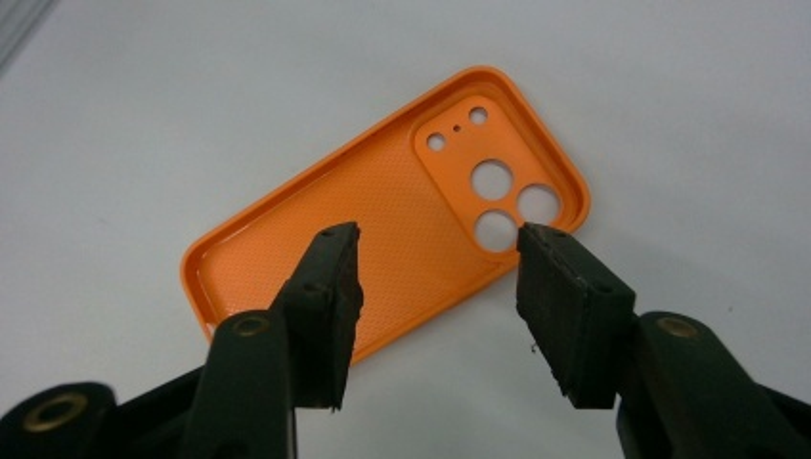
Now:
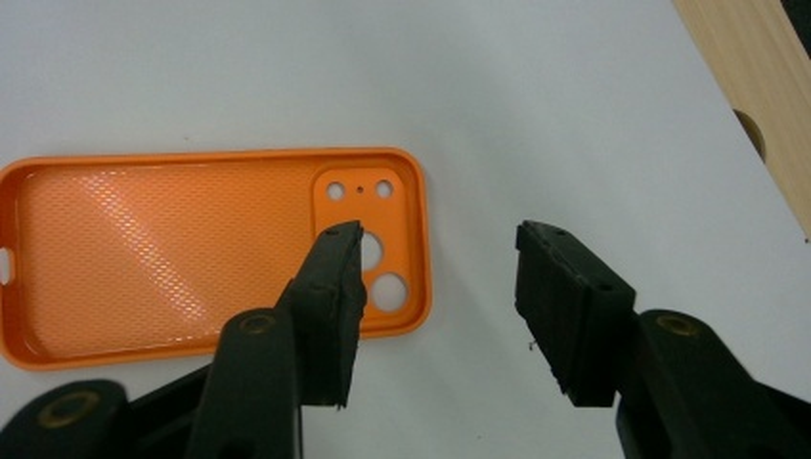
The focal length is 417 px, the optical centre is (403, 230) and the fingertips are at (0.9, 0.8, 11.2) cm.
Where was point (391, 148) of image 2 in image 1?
[463, 70]
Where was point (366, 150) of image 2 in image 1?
[442, 85]
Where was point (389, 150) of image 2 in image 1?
[462, 73]
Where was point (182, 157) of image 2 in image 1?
[302, 176]
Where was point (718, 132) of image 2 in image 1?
out of view
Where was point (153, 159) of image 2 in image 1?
[282, 190]
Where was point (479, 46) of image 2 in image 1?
out of view
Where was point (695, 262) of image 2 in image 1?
out of view
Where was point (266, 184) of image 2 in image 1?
[376, 167]
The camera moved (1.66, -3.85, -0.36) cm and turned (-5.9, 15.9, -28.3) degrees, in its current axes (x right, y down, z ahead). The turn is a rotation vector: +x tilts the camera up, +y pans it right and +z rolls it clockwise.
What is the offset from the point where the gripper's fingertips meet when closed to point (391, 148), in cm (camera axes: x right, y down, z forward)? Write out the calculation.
Match in image 1: (463, 70)
Lens distortion: small
With the camera's turn undone = (463, 70) rotated by (5.9, -15.9, 28.3) degrees = (432, 46)
Parallax in y = 46 − 148 = -102 px
Pixels from centre = 46 − 230 = -184 px
Depth = (focal length × move down − pixels from centre × move ahead) / parallax = (417 × (-3.85) − (-184) × (-0.36)) / (-102) = (-1605.45 − 66.24) / (-102) = -1671.69 / (-102) = 16.4 cm
Right of the camera = (x − centre x) × depth / focal length = (391 − 403) × 16.4 / 417 = -0.5 cm
Down from the camera = (y − centre y) × depth / focal length = (148 − 230) × 16.4 / 417 = -3.2 cm
Offset = (right, down, depth) − fingertips = (-0.5, -3.2, 16.4) − (0.9, 0.8, 11.2) = (-1.4, -4.0, 5.2) cm
Would closing now pinch that exact spot? no
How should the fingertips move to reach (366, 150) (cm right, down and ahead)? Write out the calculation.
Match in image 1: (442, 85)
Lens distortion: small
With the camera's turn undone = (442, 85) rotated by (5.9, -15.9, 28.3) degrees = (407, 47)
Parallax in y = 47 − 150 = -103 px
Pixels from centre = 47 − 230 = -183 px
Depth = (focal length × move down − pixels from centre × move ahead) / parallax = (417 × (-3.85) − (-183) × (-0.36)) / (-103) = (-1605.45 − 65.88) / (-103) = -1671.33 / (-103) = 16.2 cm
Right of the camera = (x − centre x) × depth / focal length = (366 − 403) × 16.2 / 417 = -1.4 cm
Down from the camera = (y − centre y) × depth / focal length = (150 − 230) × 16.2 / 417 = -3.1 cm
Offset = (right, down, depth) − fingertips = (-1.4, -3.1, 16.2) − (0.9, 0.8, 11.2) = (-2.3, -3.9, 5.0) cm
Would closing now pinch that exact spot? no
